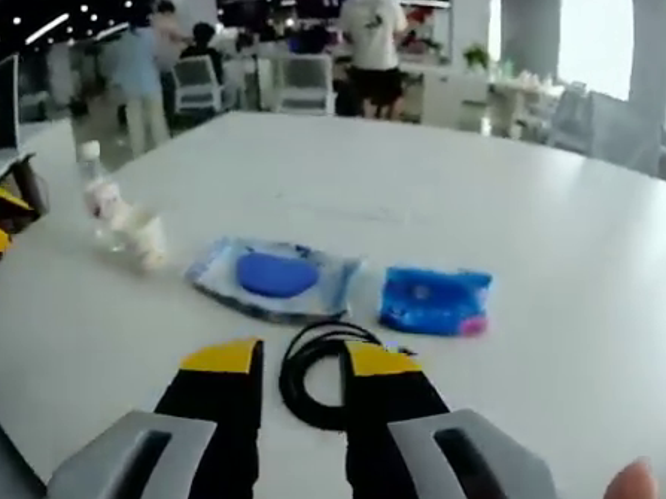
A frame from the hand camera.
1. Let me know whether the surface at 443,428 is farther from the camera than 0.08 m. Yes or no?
No
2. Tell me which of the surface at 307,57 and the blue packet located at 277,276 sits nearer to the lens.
The blue packet located at 277,276
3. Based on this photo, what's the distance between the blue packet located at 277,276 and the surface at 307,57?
2.287 m
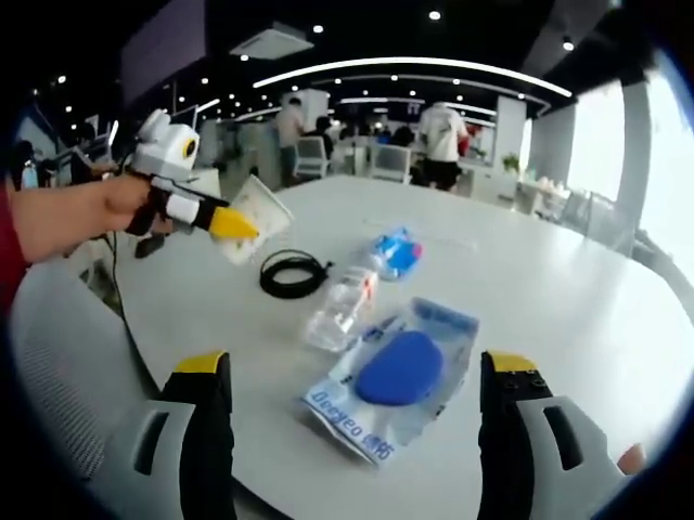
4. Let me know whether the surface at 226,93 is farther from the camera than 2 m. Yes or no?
Yes
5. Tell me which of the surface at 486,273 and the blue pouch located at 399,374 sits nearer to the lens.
The blue pouch located at 399,374
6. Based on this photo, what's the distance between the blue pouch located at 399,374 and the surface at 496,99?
6.105 m
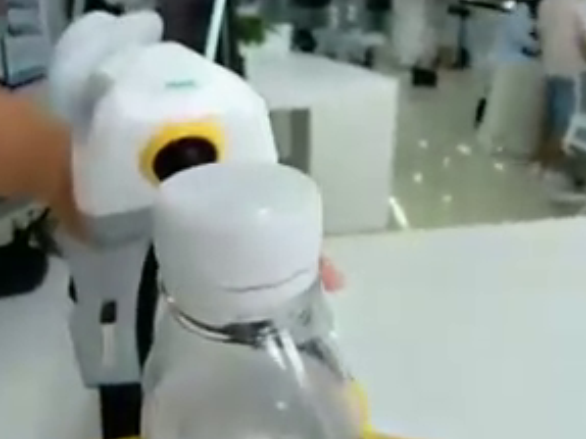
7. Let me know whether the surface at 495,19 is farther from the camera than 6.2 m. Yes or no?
No
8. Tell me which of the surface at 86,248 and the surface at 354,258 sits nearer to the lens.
The surface at 86,248
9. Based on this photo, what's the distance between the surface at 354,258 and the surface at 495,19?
4.094 m
